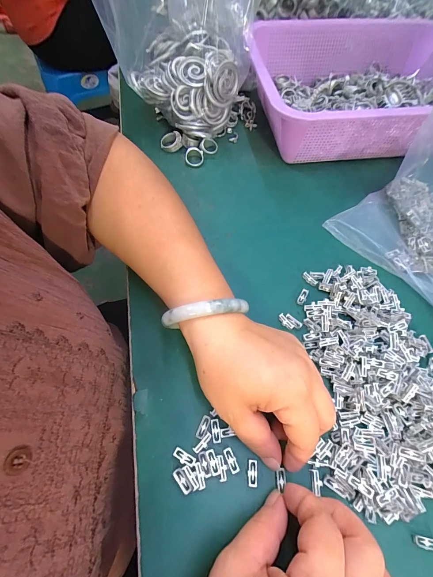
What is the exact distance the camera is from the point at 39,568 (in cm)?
15.0

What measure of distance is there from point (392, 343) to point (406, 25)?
483 mm

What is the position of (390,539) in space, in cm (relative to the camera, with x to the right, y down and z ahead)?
(11.6, 16.7, 19.1)

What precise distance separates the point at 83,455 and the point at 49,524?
36 millimetres

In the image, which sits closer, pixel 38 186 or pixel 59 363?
pixel 59 363

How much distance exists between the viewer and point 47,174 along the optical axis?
205 millimetres

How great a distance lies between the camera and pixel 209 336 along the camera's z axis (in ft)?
0.631

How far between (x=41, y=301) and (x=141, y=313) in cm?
8.5

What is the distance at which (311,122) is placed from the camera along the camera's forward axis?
0.950 feet

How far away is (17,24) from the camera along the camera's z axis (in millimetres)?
779

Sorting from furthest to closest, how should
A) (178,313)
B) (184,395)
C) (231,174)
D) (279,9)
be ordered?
(279,9), (231,174), (184,395), (178,313)

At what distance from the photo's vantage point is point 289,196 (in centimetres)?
33.8

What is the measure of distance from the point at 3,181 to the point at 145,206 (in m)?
0.094

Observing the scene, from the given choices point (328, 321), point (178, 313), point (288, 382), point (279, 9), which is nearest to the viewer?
point (288, 382)

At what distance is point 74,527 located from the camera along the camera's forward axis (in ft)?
0.563

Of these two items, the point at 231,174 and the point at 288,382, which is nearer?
the point at 288,382

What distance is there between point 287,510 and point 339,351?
0.120 metres

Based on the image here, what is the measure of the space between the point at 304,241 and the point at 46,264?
0.245 metres

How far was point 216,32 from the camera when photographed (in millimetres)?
346

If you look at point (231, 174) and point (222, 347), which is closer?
point (222, 347)

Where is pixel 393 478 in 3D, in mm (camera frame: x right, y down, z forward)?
(125, 134, 202)

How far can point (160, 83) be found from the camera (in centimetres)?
34.8

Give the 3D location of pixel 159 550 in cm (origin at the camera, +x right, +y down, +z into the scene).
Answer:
(-3.7, 16.9, 18.5)
